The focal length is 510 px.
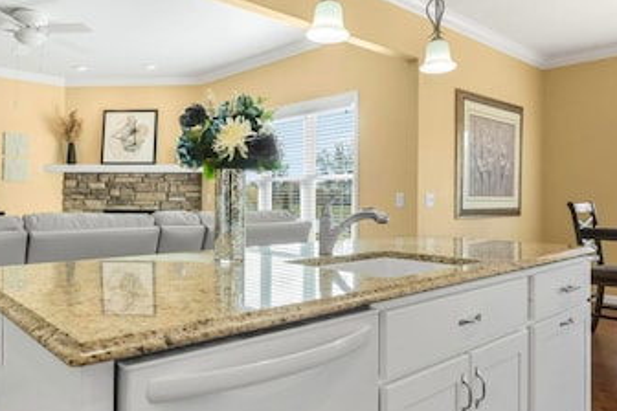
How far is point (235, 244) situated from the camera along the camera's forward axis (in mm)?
1570

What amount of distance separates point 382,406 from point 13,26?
4400 millimetres

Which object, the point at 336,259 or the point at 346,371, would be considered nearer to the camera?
the point at 346,371

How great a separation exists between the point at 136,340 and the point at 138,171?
237 inches

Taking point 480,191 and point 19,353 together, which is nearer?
point 19,353

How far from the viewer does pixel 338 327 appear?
1.05 meters

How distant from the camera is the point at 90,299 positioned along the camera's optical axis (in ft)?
3.12

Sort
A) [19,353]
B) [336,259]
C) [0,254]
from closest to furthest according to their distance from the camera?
[19,353] < [336,259] < [0,254]

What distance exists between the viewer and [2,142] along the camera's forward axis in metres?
5.84

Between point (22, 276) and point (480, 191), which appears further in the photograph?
point (480, 191)

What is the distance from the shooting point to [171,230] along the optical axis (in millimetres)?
3025

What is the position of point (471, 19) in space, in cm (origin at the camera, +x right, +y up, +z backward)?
(131, 153, -426)

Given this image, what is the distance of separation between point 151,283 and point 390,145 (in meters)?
3.38

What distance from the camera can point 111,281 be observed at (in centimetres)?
118

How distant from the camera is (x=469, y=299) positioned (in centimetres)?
148

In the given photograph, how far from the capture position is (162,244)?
3.00m

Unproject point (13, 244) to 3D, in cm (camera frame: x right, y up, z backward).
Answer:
(-155, -21, -254)

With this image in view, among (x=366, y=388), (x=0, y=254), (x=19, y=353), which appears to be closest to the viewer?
(x=19, y=353)

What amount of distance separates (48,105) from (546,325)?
20.6 ft

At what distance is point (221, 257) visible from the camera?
156 cm

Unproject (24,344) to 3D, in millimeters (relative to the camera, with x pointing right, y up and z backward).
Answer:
(-536, -260, -918)

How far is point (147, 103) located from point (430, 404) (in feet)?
19.8

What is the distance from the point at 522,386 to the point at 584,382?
0.67 meters
